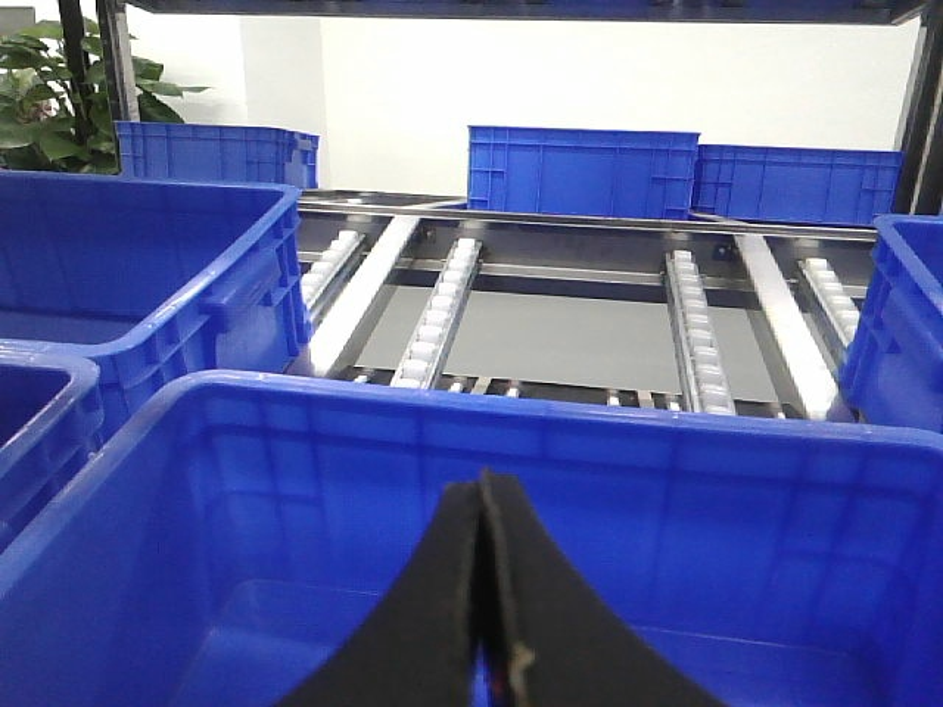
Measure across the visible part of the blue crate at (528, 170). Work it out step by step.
Physical size ≈ 37.0 cm
Opposite edges: (468, 169), (693, 176)
Size in the image = √((693 - 468)² + (176 - 169)²) = 225 px
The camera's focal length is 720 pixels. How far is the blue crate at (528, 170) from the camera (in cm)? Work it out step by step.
Depth = focal length × physical size / size in the image = 720 × 37.0 / 225 = 118.4 cm
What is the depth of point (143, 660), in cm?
37.3
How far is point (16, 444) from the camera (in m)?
0.35
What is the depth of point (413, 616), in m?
0.08
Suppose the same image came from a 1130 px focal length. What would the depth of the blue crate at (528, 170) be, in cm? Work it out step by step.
Depth = focal length × physical size / size in the image = 1130 × 37.0 / 225 = 185.8 cm
